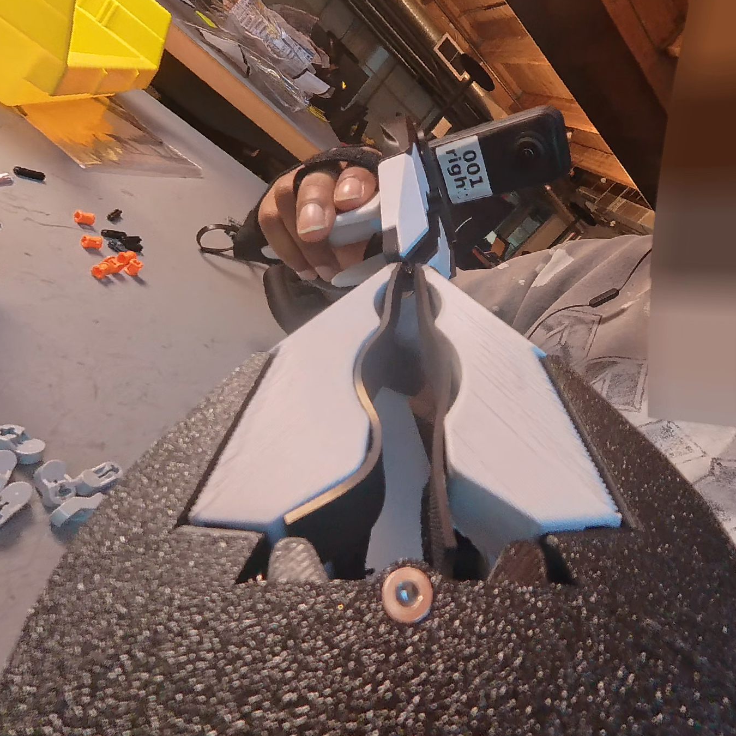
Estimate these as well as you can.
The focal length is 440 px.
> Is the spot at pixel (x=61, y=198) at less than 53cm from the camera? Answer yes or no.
yes
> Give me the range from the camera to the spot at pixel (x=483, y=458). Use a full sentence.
In this image, the depth of the spot at pixel (x=483, y=458) is roughly 0.074m.
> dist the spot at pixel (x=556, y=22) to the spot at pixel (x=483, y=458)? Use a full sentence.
The estimated distance from the spot at pixel (x=483, y=458) to the spot at pixel (x=556, y=22) is 4.625m.
